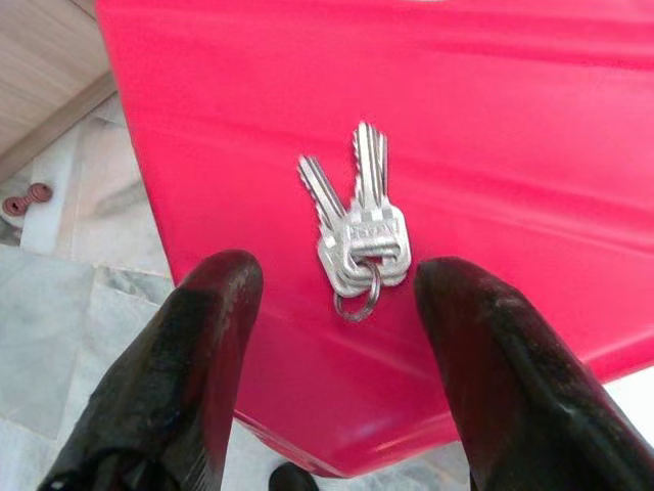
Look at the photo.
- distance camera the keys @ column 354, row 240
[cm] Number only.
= 11.6
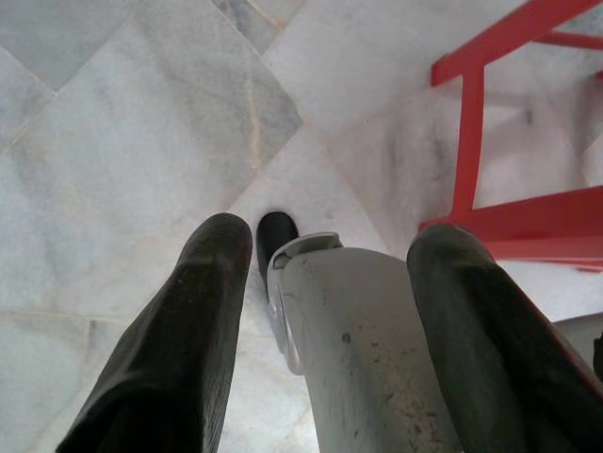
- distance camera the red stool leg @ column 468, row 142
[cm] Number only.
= 52.6
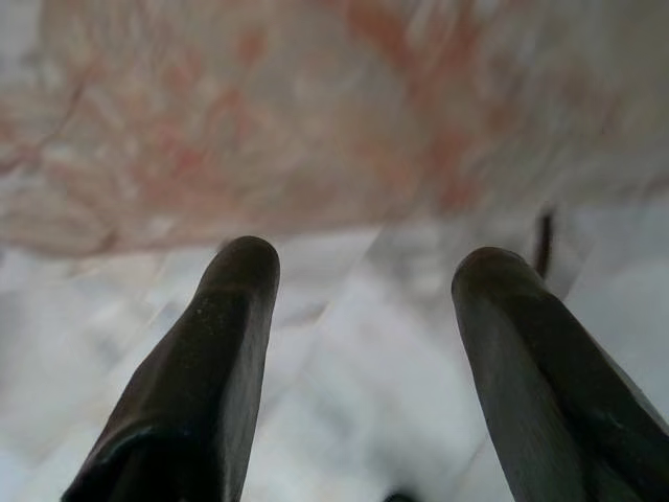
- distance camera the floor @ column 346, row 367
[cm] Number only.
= 67.0
